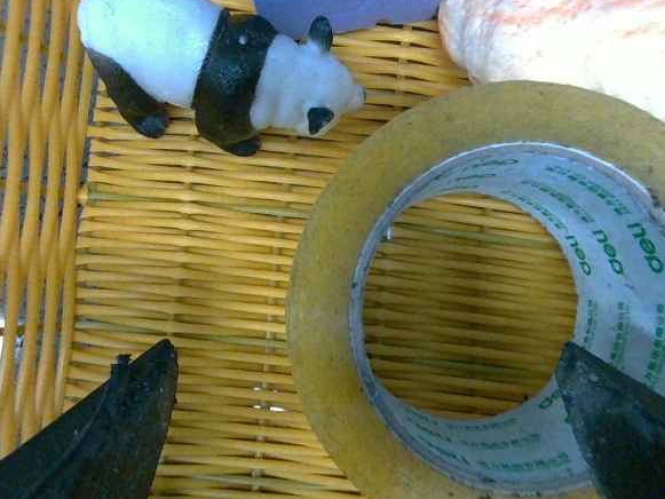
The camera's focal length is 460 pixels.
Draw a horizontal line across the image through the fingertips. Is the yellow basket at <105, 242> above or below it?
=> above
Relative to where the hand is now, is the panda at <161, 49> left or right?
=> left
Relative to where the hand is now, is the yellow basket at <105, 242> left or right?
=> left
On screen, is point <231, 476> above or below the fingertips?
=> below
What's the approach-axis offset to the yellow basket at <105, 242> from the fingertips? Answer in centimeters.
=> 5.8
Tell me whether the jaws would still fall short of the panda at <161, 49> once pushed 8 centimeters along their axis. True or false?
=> false
